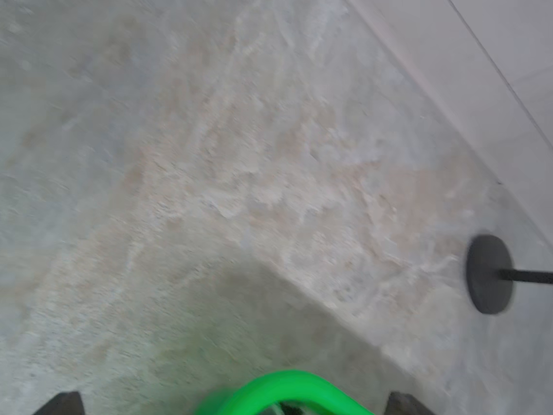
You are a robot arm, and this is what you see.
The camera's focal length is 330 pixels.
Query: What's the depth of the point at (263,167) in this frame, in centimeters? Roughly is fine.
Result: 32 centimeters
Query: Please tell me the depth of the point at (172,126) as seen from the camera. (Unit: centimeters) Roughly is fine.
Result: 27 centimeters
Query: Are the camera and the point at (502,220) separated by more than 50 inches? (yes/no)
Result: no
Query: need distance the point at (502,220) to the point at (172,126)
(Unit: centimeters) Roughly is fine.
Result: 56 centimeters
